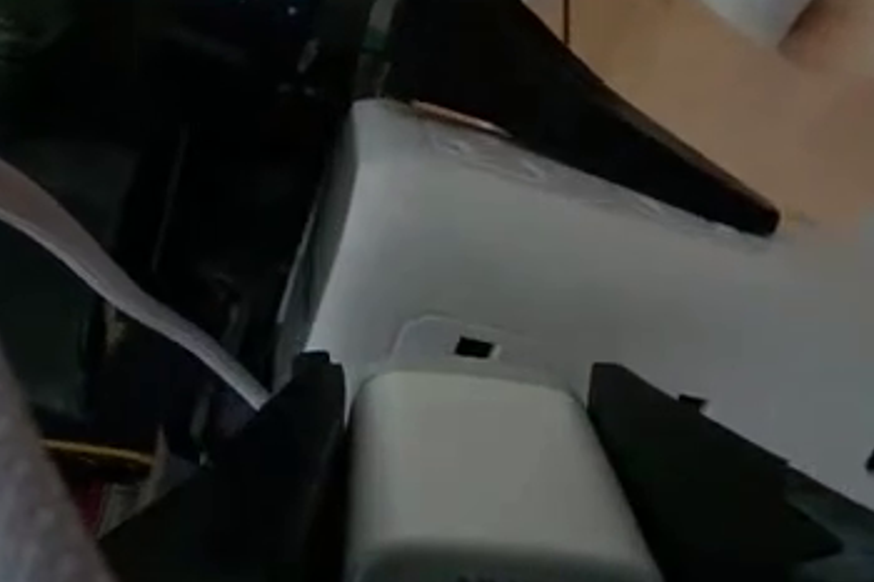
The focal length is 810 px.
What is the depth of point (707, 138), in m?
0.267
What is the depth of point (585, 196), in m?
0.125
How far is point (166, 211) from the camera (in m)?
0.144
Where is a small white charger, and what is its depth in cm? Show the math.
Position in the image: (493, 550)
Edges: (348, 515), (630, 515)
Size in the image = 630 − 348 = 282 px
Actual size ≈ 2.5 cm
Distance = focal length × actual size ÷ size in the image = 810 × 2.5 ÷ 282 = 7.2 cm
